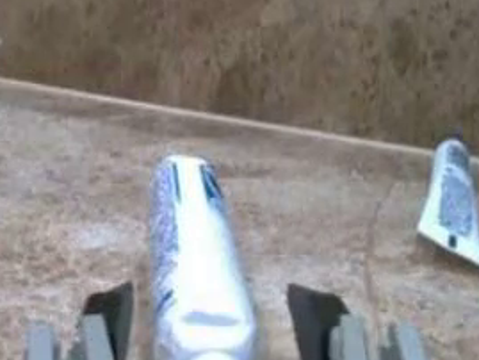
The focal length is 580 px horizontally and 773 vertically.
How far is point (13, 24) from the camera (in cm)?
55.3
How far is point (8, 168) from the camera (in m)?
0.397
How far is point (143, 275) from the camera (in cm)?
28.7
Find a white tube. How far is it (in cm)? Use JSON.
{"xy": [203, 309], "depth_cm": 21.0}
